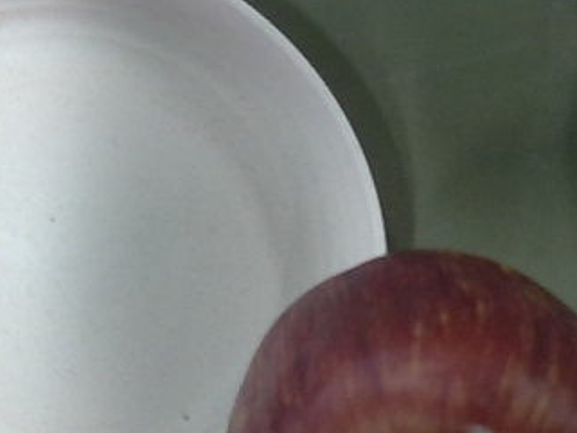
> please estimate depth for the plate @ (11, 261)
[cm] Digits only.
27.6
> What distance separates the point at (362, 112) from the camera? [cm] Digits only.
26.5
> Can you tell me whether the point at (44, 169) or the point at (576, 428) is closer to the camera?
point at (576, 428)
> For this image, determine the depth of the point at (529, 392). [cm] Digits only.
11.6
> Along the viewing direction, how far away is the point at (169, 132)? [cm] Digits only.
26.5
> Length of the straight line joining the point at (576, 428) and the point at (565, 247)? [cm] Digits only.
16.6
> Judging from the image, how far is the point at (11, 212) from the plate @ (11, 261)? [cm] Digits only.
1.6
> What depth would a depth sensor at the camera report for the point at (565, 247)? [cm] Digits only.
27.2
